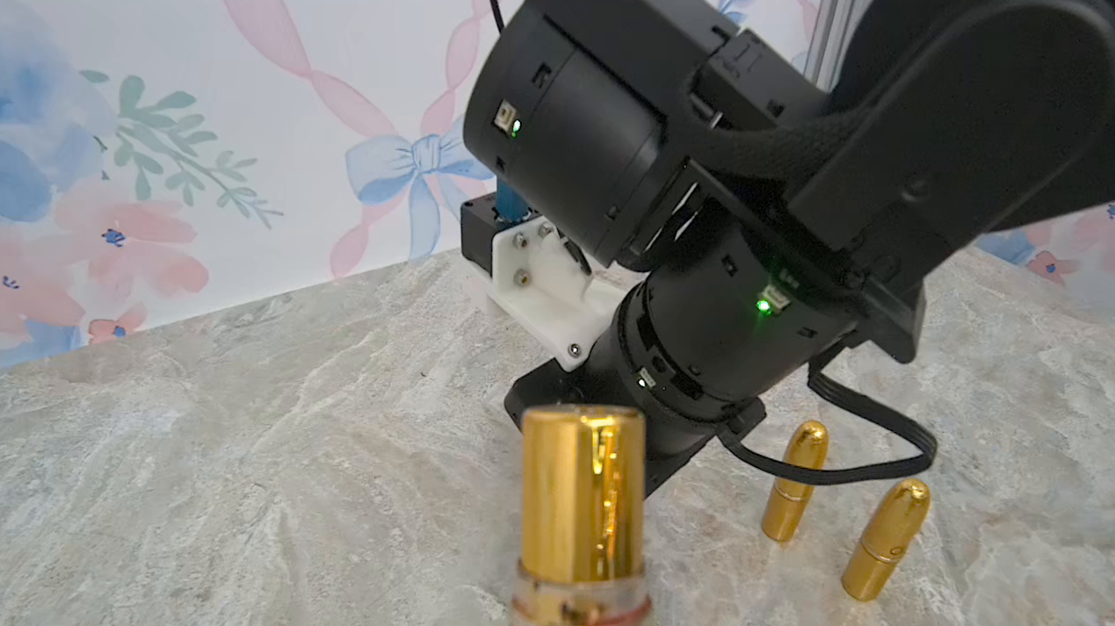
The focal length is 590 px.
Before I do anything, I need to know how wide the short gold bullet-shaped cap located at (583, 443) is. In centimetres, please.
1.5
Guess how far the gold lipstick located at (583, 600) is from the lens. In centimetres, please.
6.8
